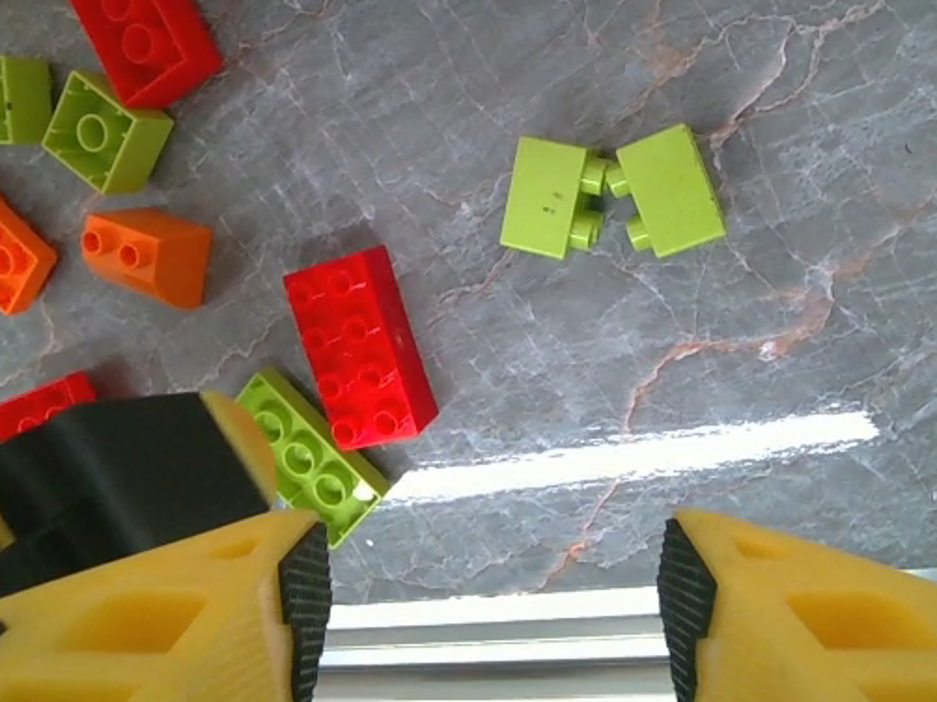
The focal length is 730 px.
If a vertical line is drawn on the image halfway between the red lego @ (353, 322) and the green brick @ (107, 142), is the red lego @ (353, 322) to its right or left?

Right.

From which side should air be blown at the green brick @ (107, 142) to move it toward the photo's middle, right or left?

Left.

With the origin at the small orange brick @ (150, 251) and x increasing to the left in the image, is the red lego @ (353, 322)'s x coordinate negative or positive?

Negative.

